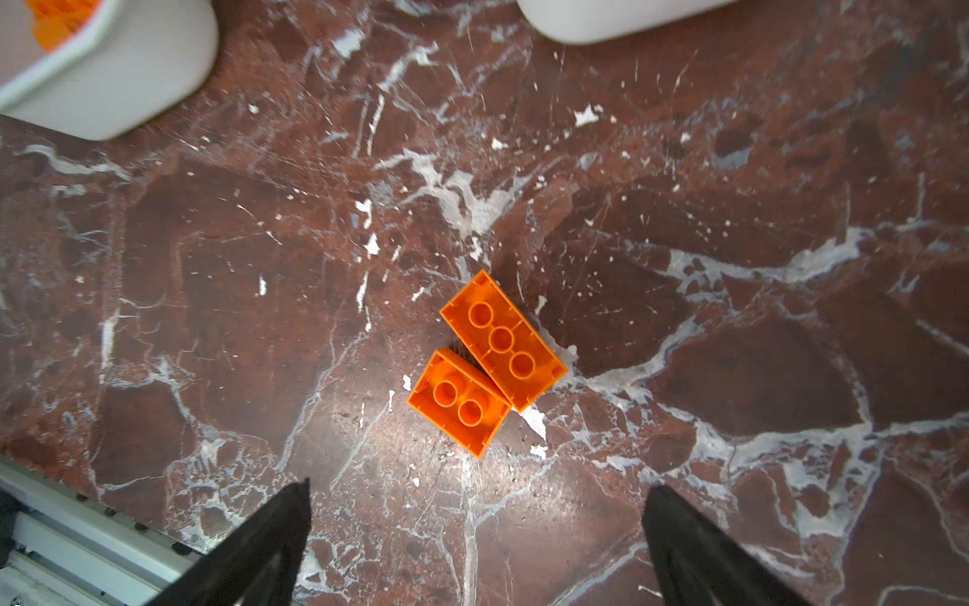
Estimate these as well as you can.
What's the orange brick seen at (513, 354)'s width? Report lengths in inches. 1.3 in
